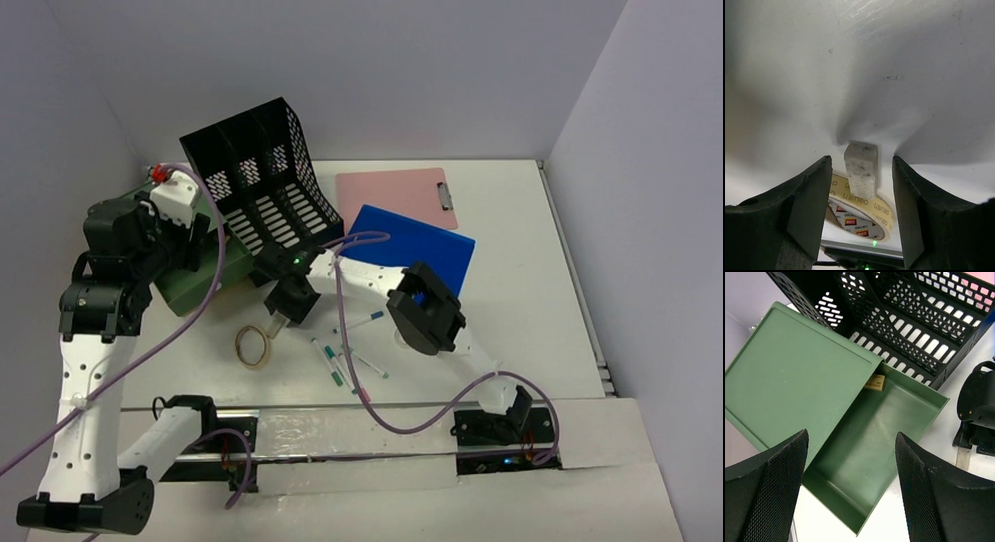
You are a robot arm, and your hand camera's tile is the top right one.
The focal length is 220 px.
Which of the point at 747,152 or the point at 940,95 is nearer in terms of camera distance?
the point at 940,95

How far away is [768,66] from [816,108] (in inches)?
1.40

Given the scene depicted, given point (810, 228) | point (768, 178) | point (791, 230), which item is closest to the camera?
point (791, 230)

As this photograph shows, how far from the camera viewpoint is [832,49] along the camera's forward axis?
10.3 centimetres

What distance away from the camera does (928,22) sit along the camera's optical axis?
0.08 metres

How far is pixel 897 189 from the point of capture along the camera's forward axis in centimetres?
12.1

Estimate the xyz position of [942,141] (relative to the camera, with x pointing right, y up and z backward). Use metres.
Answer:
(0.046, -0.004, -0.122)

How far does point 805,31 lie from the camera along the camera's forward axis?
10.1cm

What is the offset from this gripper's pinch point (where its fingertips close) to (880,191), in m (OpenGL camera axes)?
(0.017, -0.030, -0.037)

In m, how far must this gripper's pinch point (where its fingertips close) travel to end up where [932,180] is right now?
0.05

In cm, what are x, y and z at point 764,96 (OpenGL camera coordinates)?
(-6.3, 2.5, -14.6)

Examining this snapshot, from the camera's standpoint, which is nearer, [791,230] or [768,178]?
[791,230]

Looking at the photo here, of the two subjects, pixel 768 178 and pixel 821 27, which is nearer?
pixel 821 27

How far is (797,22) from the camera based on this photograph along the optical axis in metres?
0.10

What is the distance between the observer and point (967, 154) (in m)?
0.12

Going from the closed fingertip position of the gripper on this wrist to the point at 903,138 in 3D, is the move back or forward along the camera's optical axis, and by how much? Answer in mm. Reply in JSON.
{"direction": "back", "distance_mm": 18}

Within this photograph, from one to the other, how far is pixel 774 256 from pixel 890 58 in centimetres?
8.6

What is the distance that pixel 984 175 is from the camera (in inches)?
5.12

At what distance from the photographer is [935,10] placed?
0.254ft

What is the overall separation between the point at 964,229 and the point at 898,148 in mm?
97

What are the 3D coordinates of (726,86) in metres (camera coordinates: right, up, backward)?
(-0.091, 0.033, -0.152)

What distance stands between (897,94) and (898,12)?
3.8 centimetres

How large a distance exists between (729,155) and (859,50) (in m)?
0.20

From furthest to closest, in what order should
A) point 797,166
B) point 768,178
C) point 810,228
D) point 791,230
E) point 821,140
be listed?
point 768,178
point 797,166
point 821,140
point 810,228
point 791,230

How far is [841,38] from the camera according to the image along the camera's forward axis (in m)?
0.10

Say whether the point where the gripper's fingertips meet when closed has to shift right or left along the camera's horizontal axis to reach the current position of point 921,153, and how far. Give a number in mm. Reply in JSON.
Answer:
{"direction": "right", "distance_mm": 37}

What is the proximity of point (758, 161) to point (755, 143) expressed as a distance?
0.04 m
